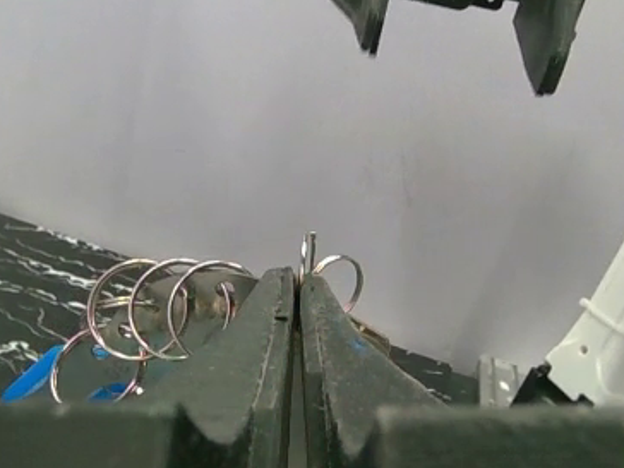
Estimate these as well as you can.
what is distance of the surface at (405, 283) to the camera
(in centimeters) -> Approx. 84.9 cm.
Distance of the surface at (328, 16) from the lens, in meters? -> Approx. 0.771 m.
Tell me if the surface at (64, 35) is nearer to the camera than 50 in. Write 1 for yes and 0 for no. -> 1
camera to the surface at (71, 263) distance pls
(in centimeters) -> Approx. 83.1 cm.
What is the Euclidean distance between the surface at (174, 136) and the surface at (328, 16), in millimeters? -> Approx. 249 mm.
